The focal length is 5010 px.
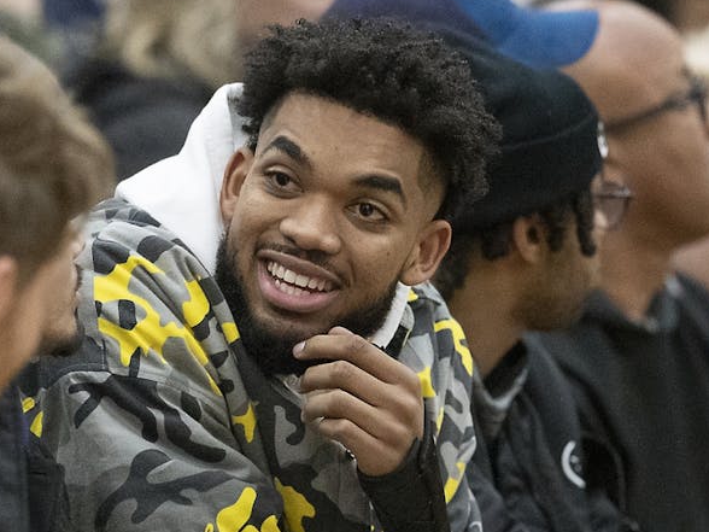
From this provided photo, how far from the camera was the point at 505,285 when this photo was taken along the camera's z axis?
771 centimetres

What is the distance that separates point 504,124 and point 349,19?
2.33 ft

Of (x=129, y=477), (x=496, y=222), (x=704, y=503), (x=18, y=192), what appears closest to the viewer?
(x=18, y=192)

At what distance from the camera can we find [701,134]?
9055 millimetres

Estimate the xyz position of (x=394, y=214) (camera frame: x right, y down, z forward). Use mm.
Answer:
(52, -67, 6454)

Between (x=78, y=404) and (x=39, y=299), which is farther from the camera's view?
(x=78, y=404)

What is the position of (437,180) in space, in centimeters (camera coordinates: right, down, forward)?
(11, -11, 657)

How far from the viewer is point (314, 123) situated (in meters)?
6.48

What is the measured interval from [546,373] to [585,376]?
0.35 m

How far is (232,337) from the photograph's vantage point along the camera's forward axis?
6416 millimetres

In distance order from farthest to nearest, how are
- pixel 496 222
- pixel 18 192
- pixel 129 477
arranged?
pixel 496 222 → pixel 129 477 → pixel 18 192

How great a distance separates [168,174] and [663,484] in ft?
7.78

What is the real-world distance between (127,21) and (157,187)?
483 centimetres

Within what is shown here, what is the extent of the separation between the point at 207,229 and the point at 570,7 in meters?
2.59

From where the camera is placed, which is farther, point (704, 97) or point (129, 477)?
point (704, 97)

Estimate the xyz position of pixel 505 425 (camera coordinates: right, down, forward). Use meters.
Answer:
(0.24, 0.26, 8.07)

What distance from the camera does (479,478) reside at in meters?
7.66

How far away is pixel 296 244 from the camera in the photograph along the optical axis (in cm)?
641

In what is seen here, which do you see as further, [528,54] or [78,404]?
[528,54]

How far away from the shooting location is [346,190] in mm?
6417

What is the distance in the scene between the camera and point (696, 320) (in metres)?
9.49

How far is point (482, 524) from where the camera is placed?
7.62m

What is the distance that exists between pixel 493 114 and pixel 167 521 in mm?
1482
